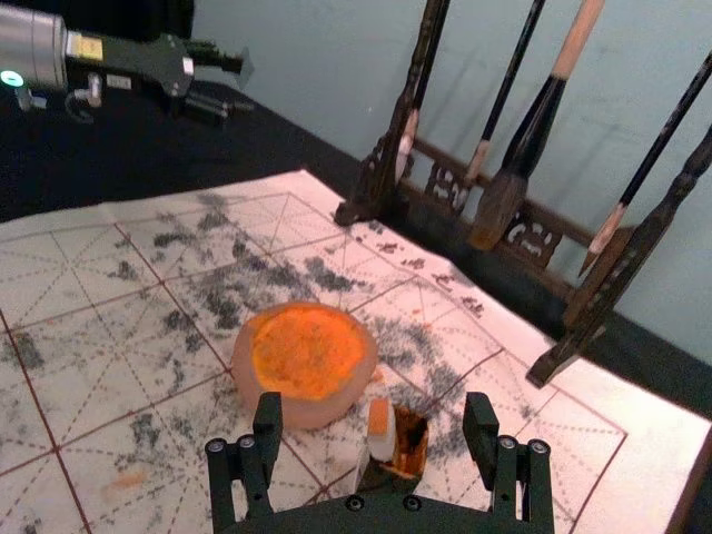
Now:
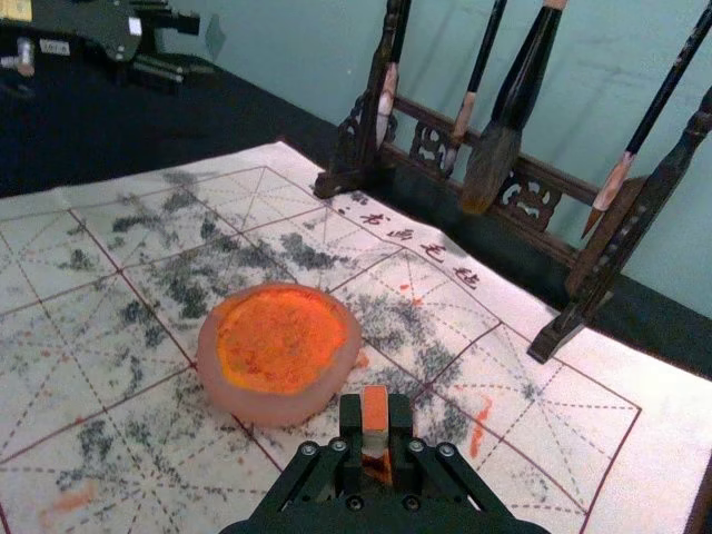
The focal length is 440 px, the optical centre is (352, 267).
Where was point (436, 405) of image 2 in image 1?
[443, 419]
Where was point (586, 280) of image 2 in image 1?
[581, 315]
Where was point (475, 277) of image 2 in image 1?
[481, 306]
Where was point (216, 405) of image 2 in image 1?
[249, 407]
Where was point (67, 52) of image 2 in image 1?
[129, 87]
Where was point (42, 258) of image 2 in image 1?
[93, 267]
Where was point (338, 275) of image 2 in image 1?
[356, 297]
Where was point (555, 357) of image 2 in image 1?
[551, 383]
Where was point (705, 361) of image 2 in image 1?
[688, 394]
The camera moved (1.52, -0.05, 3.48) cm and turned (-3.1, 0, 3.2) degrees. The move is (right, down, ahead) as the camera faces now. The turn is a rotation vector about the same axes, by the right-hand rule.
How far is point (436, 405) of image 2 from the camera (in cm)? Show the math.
In image 1: (443, 419)
Lens distortion: small
Without the rotation = (443, 419) rotated by (3.1, 0, -3.2) degrees = (449, 388)
Disparity in y = 388 − 405 = -17 px
Pixels from centre = 388 − 267 = 121 px
Depth = (focal length × move down − pixels from centre × move ahead) / disparity = (440 × (-0.05) − 121 × 3.48) / (-17) = (-22 − 421.08) / (-17) = -443.08 / (-17) = 26.1 cm
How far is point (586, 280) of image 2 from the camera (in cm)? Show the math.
In image 1: (581, 315)
Lens distortion: small
Without the rotation = (581, 315) rotated by (3.1, 0, -3.2) degrees = (582, 278)
Disparity in x = 582 − 586 = -4 px, too small to triangulate
Depth by eye ≈ 28.5 cm
